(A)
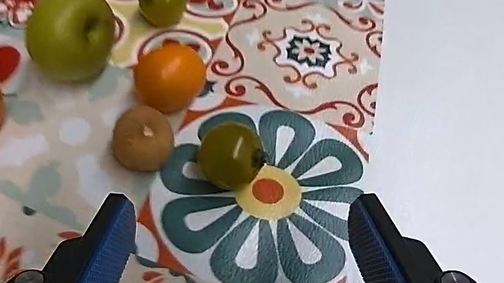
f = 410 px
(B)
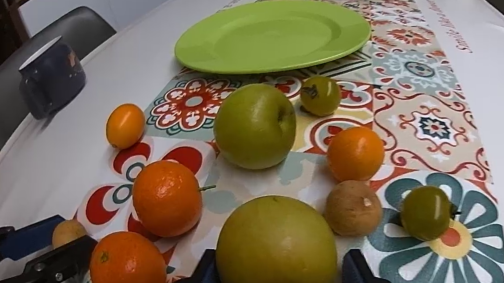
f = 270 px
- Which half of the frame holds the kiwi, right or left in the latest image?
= right
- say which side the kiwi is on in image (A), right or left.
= left
